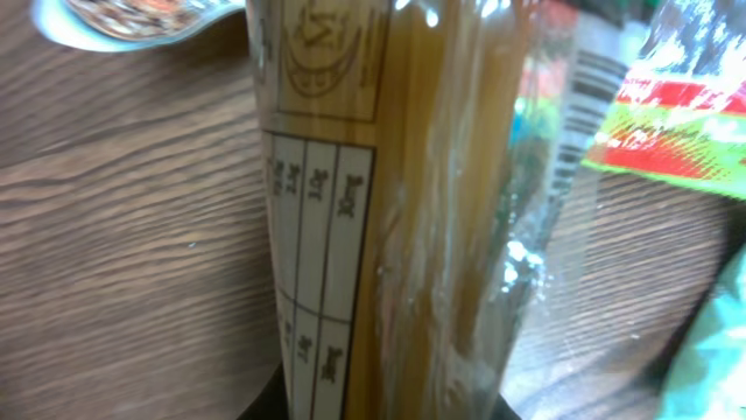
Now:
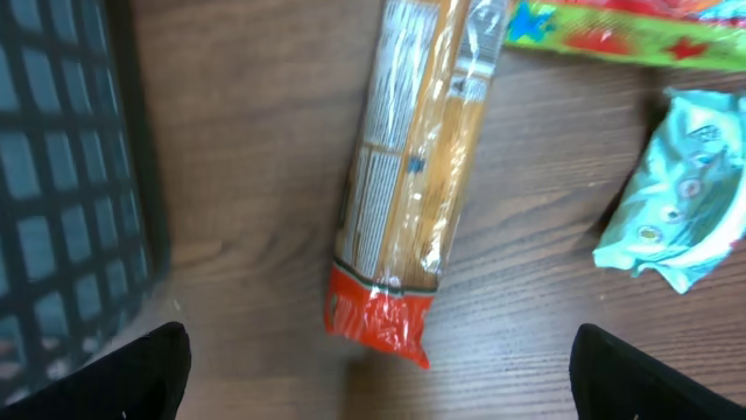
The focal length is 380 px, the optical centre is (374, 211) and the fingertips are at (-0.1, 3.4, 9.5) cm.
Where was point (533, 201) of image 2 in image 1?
[554, 372]
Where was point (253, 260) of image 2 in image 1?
out of view
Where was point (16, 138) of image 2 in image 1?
out of view
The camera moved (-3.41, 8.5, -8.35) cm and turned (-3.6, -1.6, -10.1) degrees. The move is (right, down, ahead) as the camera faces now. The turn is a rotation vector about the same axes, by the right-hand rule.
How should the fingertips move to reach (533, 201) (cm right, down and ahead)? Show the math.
Same point in image 1: (554, 372)
Lens distortion: small
Without the rotation = (554, 372) rotated by (3.6, 1.6, 10.1) degrees = (533, 376)
Shift in y = 376 - 201 = 175 px
Pixels from centre = 376 - 211 = 165 px
Depth = (focal length · move down - pixels from centre · move ahead) / shift = (380 · 8.5 - 165 · (-8.35)) / 175 = (3230 - (-1377.75)) / 175 = 4607.75 / 175 = 26.3 cm
Right of the camera = (x - centre x) · depth / focal length = (533 - 374) · 26.3 / 380 = 11.0 cm
Down from the camera = (y - centre y) · depth / focal length = (201 - 211) · 26.3 / 380 = -0.7 cm
Offset = (right, down, depth) - fingertips = (11.0, -0.7, 26.3) - (-0.1, 3.4, 9.5) = (11.1, -4.1, 16.8) cm
Would closing now pinch that exact spot? no
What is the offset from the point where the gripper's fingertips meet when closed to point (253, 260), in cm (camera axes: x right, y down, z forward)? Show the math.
Same point in image 1: out of view, so can't triangulate
Depth ≈ 28.9 cm
Right of the camera = (x - centre x) · depth / focal length = (253 - 374) · 28.9 / 380 = -9.2 cm
Down from the camera = (y - centre y) · depth / focal length = (260 - 211) · 28.9 / 380 = 3.7 cm
Offset = (right, down, depth) - fingertips = (-9.2, 3.7, 28.9) - (-0.1, 3.4, 9.5) = (-9.1, 0.3, 19.4) cm
Would closing now pinch that exact spot? no
